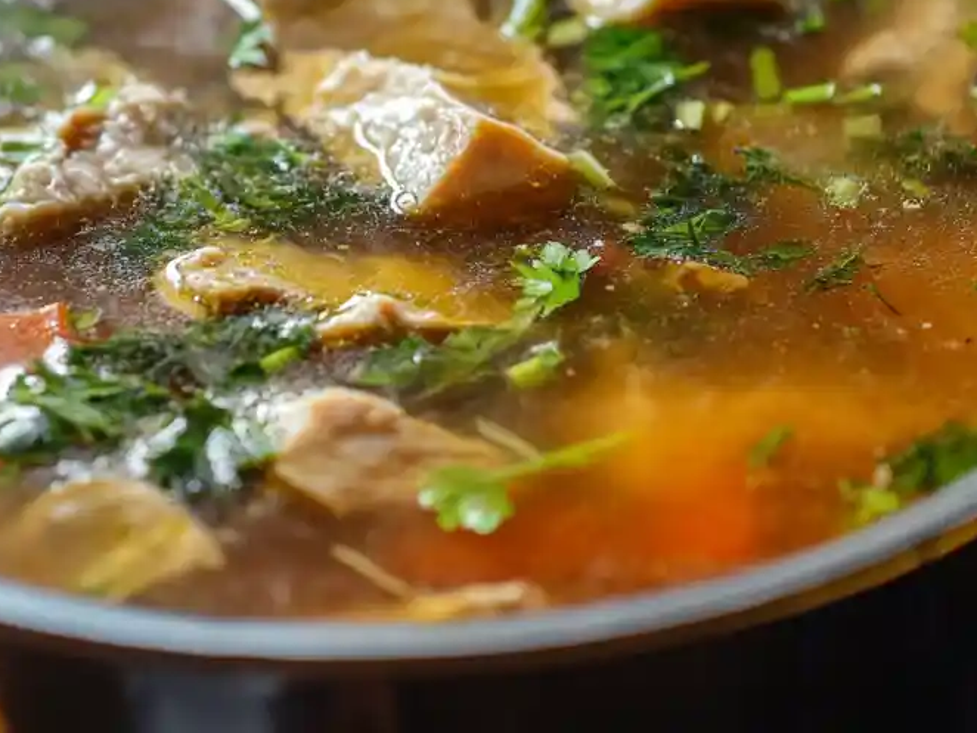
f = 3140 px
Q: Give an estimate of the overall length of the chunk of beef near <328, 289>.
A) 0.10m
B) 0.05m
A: B
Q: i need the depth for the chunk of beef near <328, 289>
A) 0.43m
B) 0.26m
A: A
